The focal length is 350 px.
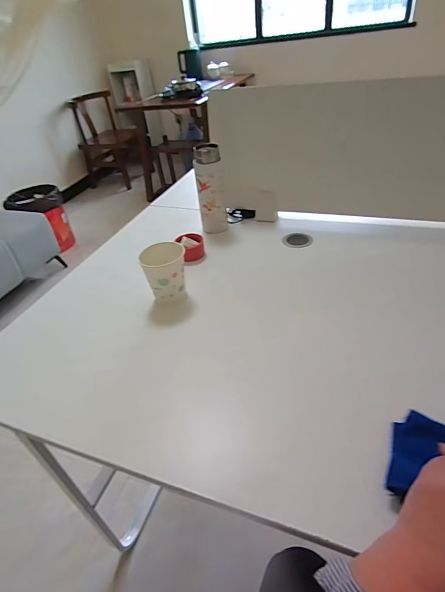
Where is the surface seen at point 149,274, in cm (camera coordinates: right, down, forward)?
(-11.4, -3.4, 54.4)

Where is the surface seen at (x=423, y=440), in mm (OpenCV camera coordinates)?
(197, 142, 342)

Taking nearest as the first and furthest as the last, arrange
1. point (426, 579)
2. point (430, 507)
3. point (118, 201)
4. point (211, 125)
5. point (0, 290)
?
point (426, 579) → point (430, 507) → point (211, 125) → point (0, 290) → point (118, 201)

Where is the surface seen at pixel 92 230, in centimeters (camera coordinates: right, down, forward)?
(-98.4, -49.5, 265.0)

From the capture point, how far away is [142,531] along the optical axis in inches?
37.56

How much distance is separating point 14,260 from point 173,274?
5.118ft

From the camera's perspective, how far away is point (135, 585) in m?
0.885

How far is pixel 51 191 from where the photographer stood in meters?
2.226

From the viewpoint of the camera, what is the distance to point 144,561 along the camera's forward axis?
0.918 m

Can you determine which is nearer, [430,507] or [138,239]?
[430,507]

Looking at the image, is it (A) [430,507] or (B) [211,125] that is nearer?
(A) [430,507]

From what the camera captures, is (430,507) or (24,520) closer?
(430,507)

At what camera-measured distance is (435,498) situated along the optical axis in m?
0.257

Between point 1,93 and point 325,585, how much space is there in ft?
9.018

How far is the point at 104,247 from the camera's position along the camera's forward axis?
754 millimetres

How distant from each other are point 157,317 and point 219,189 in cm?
30.6

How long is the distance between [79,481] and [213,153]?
2.413 feet

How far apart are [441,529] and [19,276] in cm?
198.3

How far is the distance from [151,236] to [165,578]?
872mm

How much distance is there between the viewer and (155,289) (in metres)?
0.560

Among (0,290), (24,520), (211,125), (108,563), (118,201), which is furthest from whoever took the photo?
(118,201)

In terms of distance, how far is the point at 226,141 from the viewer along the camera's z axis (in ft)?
2.479

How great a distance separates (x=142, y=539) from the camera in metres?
0.945
